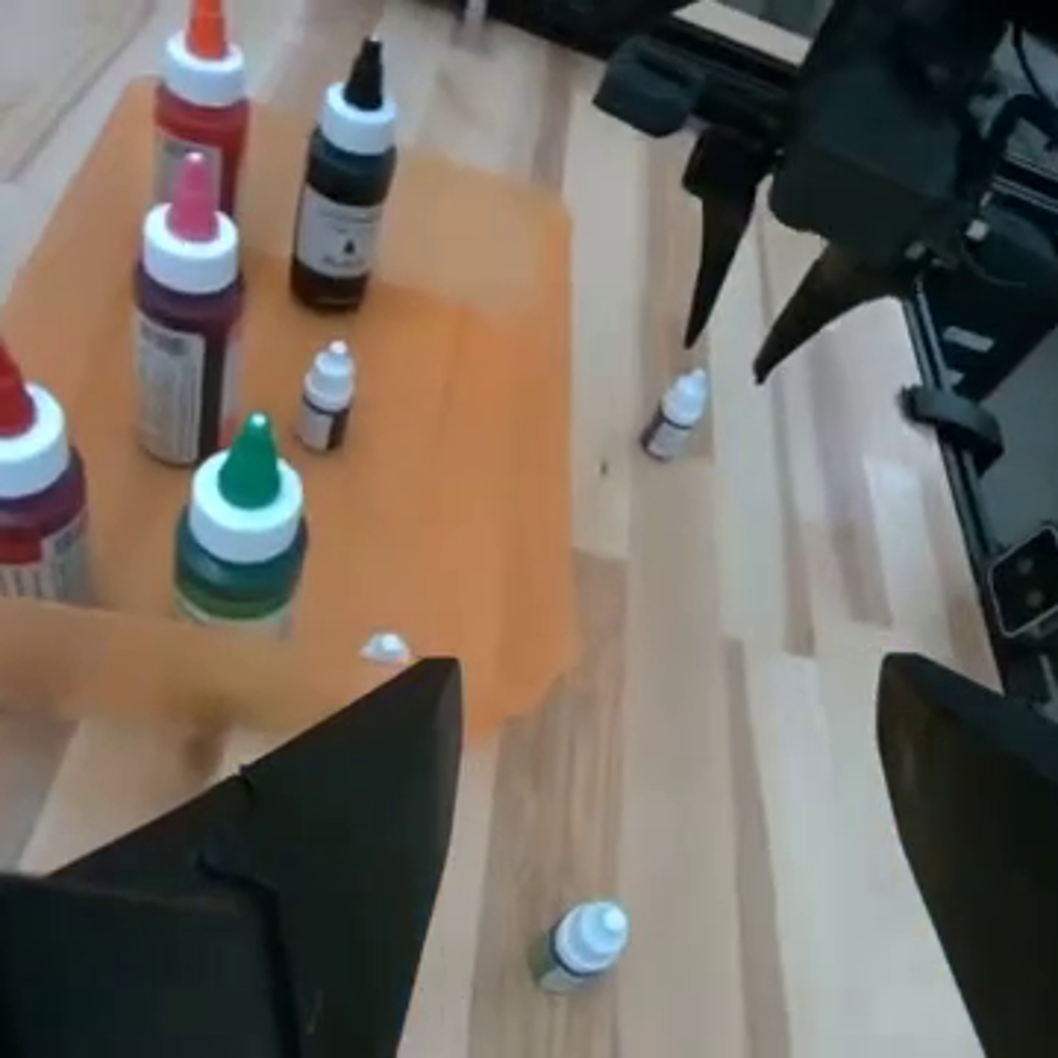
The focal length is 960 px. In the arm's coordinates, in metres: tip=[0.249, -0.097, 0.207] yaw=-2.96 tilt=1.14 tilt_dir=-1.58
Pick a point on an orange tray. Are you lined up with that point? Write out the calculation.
Orange tray: pixel (439, 501)
Spot straight below the gripper: below the picture
Offset right in the picture ≈ 0.000 m
Offset up in the picture ≈ 0.218 m
Picture right, in the arm's axes = (cos(yaw), sin(yaw)) = (cos(-2.96), sin(-2.96)) = (-0.984, -0.181)
Picture up, in the arm's axes = (-sin(yaw), cos(yaw)) = (0.181, -0.984)
Move = offset right · picture right + offset up · picture up = 0.000 · (-0.984, -0.181) + 0.218 · (0.181, -0.984) = (0.039, -0.215) m
Target = tip + move = (0.249, -0.097) + (0.039, -0.215) = (0.288, -0.312) m
Distance to move = √(0.039² + (-0.215)²) = 0.219 m
Lined up (within 0.02 m)? 0.219 ≥ 0.02, so no
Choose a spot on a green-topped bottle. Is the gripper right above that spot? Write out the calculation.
Green-topped bottle: pixel (242, 542)
Spot straight below the gripper: below the picture
Offset right in the picture ≈ -0.061 m
Offset up in the picture ≈ 0.102 m
Picture right, in the arm's axes = (cos(yaw), sin(yaw)) = (cos(-2.96), sin(-2.96)) = (-0.984, -0.181)
Picture up, in the arm's axes = (-sin(yaw), cos(yaw)) = (0.181, -0.984)
Move = offset right · picture right + offset up · picture up = -0.061 · (-0.984, -0.181) + 0.102 · (0.181, -0.984) = (0.078, -0.089) m
Target = tip + move = (0.249, -0.097) + (0.078, -0.089) = (0.327, -0.186) m
Distance to move = √(0.078² + (-0.089)²) = 0.118 m
Lined up (within 0.02 m)? 0.118 ≥ 0.02, so no
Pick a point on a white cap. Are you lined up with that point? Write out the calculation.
White cap: pixel (1, 468)
Spot straight below the gripper: below the picture
Offset right in the picture ≈ -0.118 m
Offset up in the picture ≈ 0.105 m
Picture right, in the arm's axes = (cos(yaw), sin(yaw)) = (cos(-2.96), sin(-2.96)) = (-0.984, -0.181)
Picture up, in the arm's axes = (-sin(yaw), cos(yaw)) = (0.181, -0.984)
Move = offset right · picture right + offset up · picture up = -0.118 · (-0.984, -0.181) + 0.105 · (0.181, -0.984) = (0.135, -0.082) m
Target = tip + move = (0.249, -0.097) + (0.135, -0.082) = (0.384, -0.179) m
Distance to move = √(0.135² + (-0.082)²) = 0.158 m
Lined up (within 0.02 m)? 0.158 ≥ 0.02, so no
